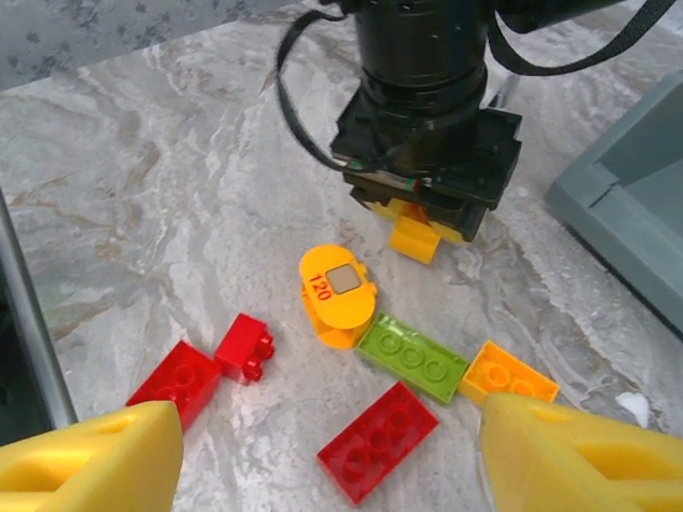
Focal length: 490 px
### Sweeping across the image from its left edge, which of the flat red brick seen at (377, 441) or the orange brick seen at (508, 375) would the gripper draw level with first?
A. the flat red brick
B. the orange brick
A. the flat red brick

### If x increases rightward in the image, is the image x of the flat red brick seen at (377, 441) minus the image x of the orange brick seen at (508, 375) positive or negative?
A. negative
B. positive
A. negative

